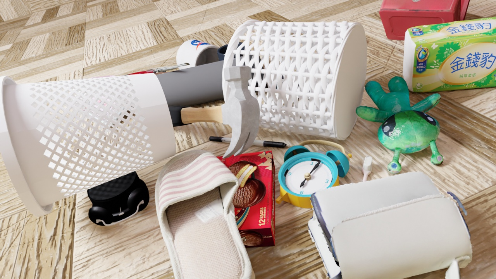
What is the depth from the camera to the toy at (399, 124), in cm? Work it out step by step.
Edges: (398, 76), (398, 173)
Physical size across the view ≈ 15.4 cm
Size in the image = 173 − 76 = 97 px
Focal length ≈ 360 px
Depth = focal length × physical size / size in the image = 360 × 15.4 / 97 = 57.2 cm
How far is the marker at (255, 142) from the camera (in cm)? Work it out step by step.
Edges: (208, 139), (286, 145)
Physical size across the view ≈ 14.0 cm
Size in the image = √((286 − 208)² + (145 − 139)²) = 78 px
Depth = focal length × physical size / size in the image = 360 × 14.0 / 78 = 64.6 cm
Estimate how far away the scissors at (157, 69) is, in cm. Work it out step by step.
Edges: (126, 74), (188, 63)
Physical size across the view ≈ 14.7 cm
Size in the image = √((188 − 126)² + (74 − 63)²) = 63 px
Depth = focal length × physical size / size in the image = 360 × 14.7 / 63 = 84.0 cm
